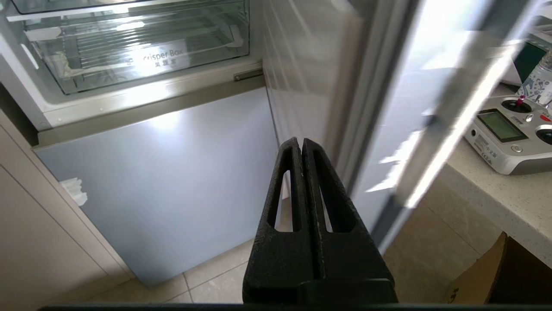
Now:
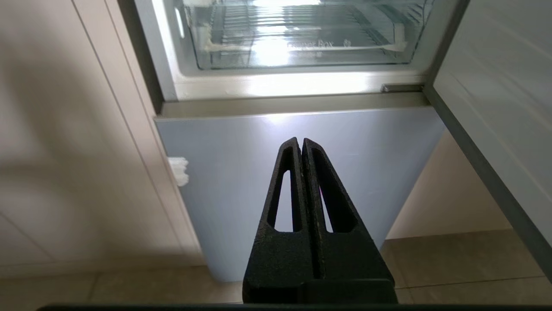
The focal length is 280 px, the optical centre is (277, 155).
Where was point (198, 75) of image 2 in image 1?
[66, 100]
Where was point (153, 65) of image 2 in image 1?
[13, 99]
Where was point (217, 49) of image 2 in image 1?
[78, 72]
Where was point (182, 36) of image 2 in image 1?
[36, 67]
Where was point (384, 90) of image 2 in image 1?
[236, 79]
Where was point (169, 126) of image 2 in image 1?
[52, 152]
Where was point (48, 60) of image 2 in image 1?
out of view
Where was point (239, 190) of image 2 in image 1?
[142, 192]
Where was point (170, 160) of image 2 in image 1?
[62, 183]
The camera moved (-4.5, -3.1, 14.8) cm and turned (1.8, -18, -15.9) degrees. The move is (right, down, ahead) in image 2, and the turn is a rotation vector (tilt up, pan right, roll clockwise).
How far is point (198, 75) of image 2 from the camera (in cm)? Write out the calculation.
Same point in image 1: (66, 100)
Lens distortion: small
Corrected for the turn = (66, 100) rotated by (-1.8, 18, 15.9) degrees = (198, 80)
Disparity in y = 80 − 75 = 5 px, too small to triangulate
Estimated depth ≈ 55.5 cm
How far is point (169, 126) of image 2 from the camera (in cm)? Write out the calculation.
Same point in image 1: (52, 152)
Lens distortion: small
Corrected for the turn = (52, 152) rotated by (-1.8, 18, 15.9) degrees = (177, 120)
Disparity in x = 177 − 169 = 8 px, too small to triangulate
Estimated depth ≈ 54.2 cm
